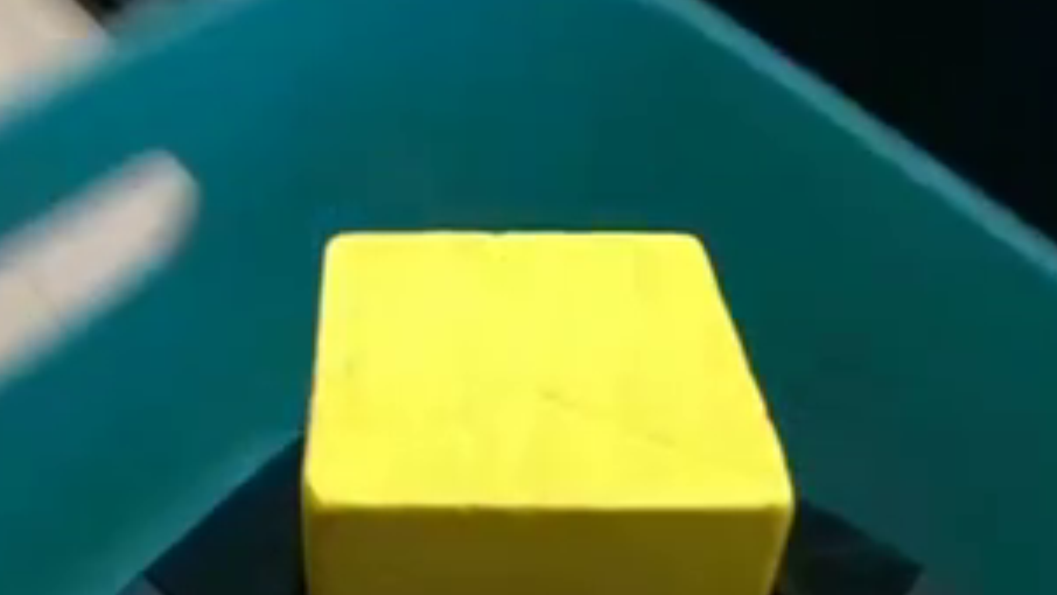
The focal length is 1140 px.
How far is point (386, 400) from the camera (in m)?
0.079
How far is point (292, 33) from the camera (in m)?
0.158
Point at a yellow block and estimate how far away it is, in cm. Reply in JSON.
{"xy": [544, 467], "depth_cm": 7.4}
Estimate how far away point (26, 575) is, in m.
0.173
